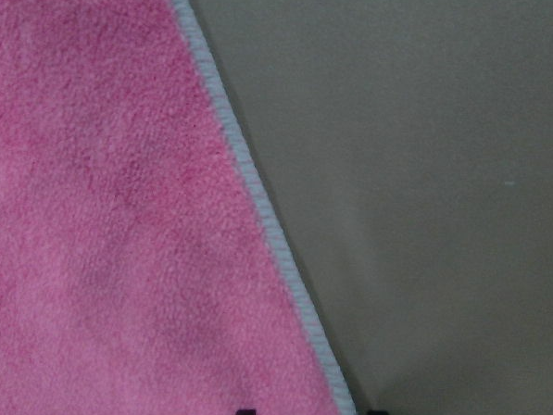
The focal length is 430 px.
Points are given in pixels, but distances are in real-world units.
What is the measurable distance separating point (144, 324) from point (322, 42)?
0.405 ft

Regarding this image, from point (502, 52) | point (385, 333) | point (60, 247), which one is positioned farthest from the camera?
point (60, 247)

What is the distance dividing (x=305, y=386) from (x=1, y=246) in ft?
0.446

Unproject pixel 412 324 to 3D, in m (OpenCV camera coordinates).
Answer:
(0.047, 0.040, 0.147)

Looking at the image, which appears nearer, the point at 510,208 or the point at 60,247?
the point at 510,208

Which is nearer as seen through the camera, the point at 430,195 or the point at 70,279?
the point at 430,195

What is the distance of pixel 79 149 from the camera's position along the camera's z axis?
16.3 centimetres

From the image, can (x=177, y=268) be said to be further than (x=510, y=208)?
Yes

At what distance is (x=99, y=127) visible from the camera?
160mm

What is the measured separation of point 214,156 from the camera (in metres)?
0.152

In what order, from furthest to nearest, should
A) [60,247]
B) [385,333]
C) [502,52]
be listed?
[60,247], [385,333], [502,52]

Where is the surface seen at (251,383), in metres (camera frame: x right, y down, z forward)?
(-0.009, 0.065, 0.160)

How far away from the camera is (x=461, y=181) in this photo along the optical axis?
0.137m

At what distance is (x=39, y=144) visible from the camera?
167 millimetres

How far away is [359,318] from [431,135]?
0.219ft

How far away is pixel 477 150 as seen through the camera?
5.30 inches

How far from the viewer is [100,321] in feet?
0.562

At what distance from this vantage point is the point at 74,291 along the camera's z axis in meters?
0.172

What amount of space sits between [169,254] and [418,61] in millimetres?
109

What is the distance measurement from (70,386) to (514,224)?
0.593ft

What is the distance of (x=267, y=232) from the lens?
152mm

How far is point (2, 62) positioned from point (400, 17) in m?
0.150

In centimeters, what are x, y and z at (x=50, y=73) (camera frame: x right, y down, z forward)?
(-8.6, -5.1, 16.1)
